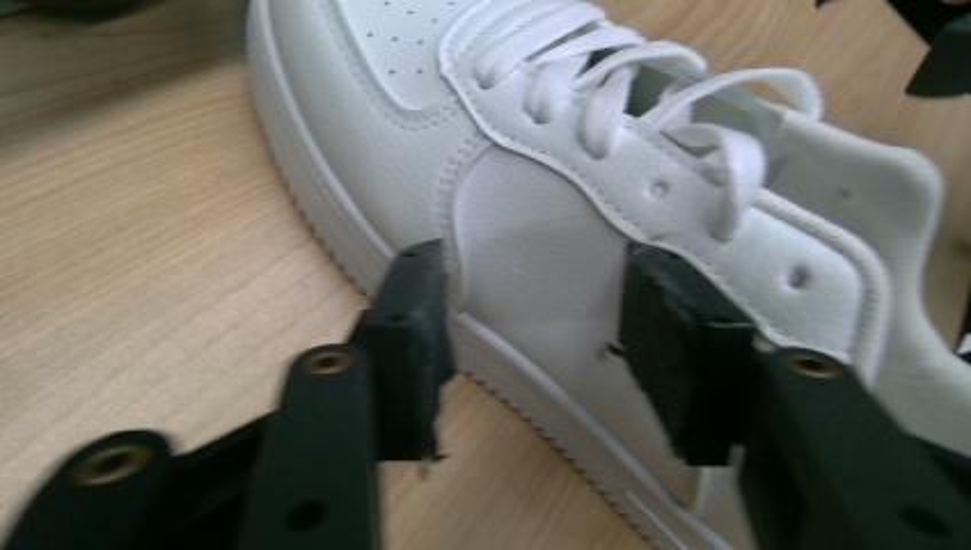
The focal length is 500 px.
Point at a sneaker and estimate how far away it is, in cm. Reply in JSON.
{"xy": [486, 124], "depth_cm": 12.0}
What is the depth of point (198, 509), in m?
0.060
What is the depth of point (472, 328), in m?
0.138
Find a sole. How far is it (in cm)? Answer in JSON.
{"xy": [493, 363], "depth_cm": 14.4}
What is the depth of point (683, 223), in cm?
10.1
